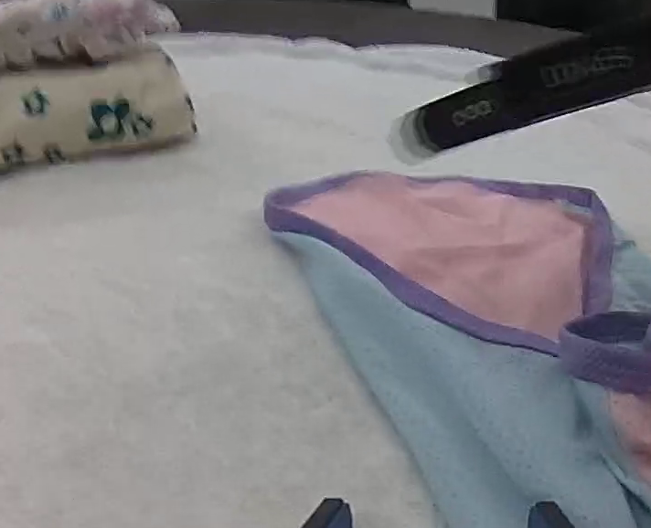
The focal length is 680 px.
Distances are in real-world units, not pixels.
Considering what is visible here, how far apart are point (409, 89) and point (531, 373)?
1.267 ft

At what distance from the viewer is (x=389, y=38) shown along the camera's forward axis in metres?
0.799

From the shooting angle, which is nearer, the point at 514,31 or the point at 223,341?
the point at 223,341

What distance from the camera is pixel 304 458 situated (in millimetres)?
185

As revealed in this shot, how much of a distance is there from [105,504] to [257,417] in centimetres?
5.4

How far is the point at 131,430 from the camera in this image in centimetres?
18.8

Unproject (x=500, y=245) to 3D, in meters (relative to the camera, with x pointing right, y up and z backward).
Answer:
(0.080, 0.009, -0.307)

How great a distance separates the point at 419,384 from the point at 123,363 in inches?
3.78

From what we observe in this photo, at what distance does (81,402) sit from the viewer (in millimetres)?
196

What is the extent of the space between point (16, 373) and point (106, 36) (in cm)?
20.4

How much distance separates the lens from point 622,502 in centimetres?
16.4

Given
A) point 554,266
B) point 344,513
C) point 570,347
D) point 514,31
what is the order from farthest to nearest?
point 514,31
point 554,266
point 570,347
point 344,513

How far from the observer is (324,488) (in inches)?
6.90

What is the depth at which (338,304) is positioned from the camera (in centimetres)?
25.1

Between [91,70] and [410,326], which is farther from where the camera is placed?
[91,70]

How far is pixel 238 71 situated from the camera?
54.2 centimetres

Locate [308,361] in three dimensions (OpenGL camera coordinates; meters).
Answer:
(-0.006, -0.032, -0.224)

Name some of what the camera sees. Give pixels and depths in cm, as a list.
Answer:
- white towel-covered table [33,381]: 20.1 cm
